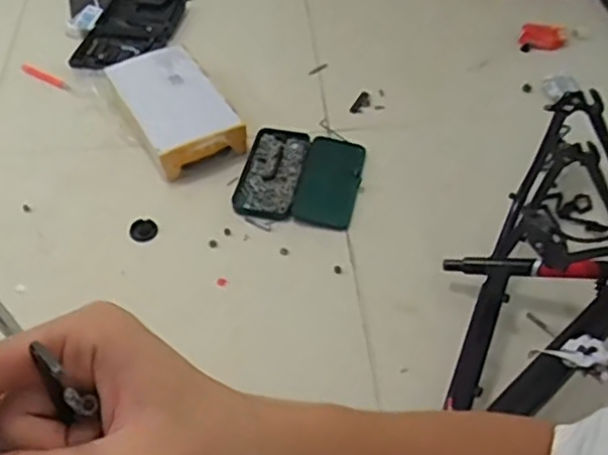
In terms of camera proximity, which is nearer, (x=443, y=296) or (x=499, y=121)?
(x=443, y=296)

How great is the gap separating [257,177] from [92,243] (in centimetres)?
37.0

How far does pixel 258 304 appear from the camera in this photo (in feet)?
4.275

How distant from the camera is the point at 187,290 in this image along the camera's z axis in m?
1.327

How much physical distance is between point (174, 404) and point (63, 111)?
1498 mm

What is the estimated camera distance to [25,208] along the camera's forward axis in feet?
4.698

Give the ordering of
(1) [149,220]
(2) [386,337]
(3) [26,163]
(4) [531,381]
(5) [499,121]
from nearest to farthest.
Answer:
(4) [531,381] → (2) [386,337] → (1) [149,220] → (3) [26,163] → (5) [499,121]

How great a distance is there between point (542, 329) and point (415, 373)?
0.260 m

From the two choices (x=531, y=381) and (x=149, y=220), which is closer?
(x=531, y=381)

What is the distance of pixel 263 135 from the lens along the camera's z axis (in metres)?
1.566

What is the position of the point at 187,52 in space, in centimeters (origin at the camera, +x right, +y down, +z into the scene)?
(-27.8, -41.5, 166.3)

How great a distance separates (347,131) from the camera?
5.283 feet

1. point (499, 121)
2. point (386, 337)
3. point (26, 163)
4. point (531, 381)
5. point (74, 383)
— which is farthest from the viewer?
point (499, 121)

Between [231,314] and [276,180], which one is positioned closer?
[231,314]

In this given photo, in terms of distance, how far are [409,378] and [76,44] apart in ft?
4.015

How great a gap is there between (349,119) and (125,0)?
2.382ft

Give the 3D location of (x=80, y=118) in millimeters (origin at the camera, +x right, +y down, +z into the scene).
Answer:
(-518, -253, 1609)

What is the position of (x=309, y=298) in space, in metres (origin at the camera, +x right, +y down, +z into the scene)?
(0.009, 0.132, 1.311)

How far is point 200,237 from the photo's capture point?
139.8 cm

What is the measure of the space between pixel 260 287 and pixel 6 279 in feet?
1.609

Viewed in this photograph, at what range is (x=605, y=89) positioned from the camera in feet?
5.674

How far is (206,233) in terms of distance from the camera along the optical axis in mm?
1400

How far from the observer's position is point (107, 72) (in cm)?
163.7
